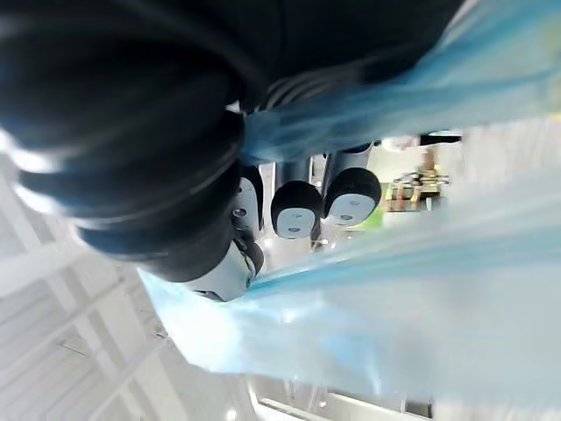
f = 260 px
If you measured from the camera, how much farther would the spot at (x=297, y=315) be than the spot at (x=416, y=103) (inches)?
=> 4.3
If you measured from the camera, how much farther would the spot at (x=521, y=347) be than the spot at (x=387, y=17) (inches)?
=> 5.2
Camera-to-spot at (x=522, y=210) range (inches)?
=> 8.2
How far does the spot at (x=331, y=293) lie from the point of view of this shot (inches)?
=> 7.6
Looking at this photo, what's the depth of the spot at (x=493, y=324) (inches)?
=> 7.3
